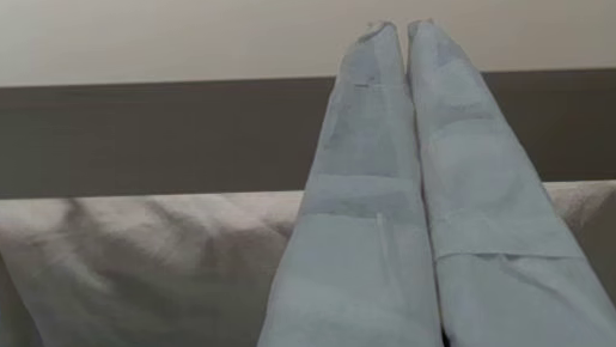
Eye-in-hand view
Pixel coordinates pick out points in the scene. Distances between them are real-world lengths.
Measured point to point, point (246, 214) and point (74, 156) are 0.309 metres apart.
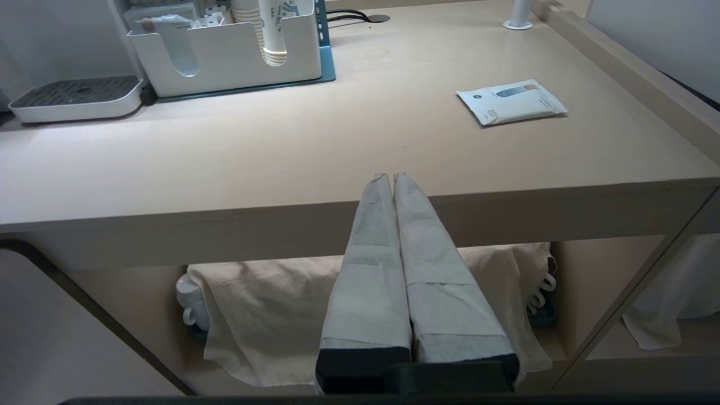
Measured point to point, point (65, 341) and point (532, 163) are 0.769 metres apart.
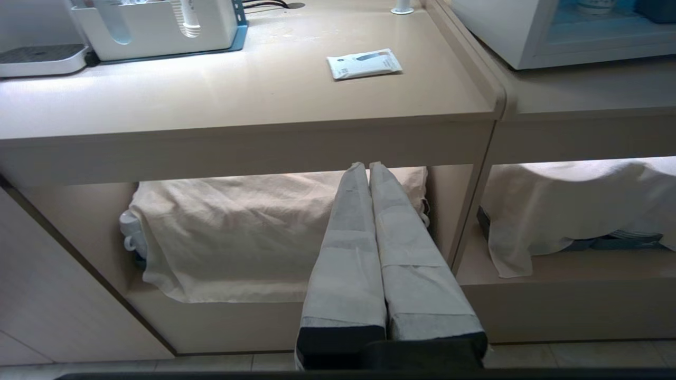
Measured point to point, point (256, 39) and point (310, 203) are 0.399 metres apart.
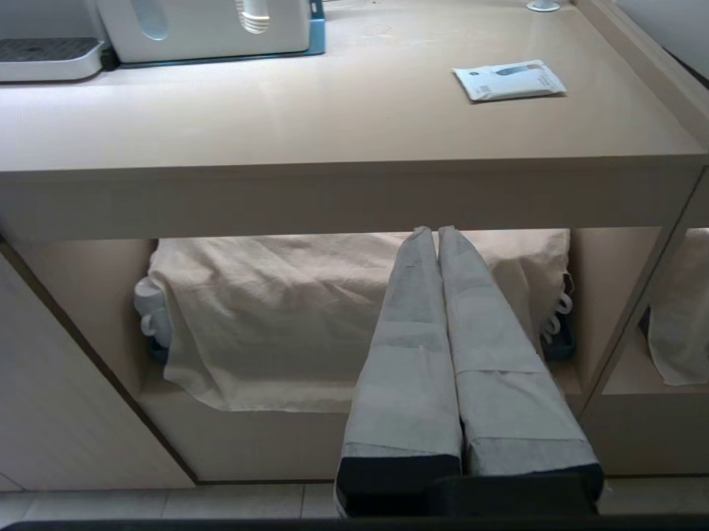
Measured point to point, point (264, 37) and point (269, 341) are 0.505 metres apart.
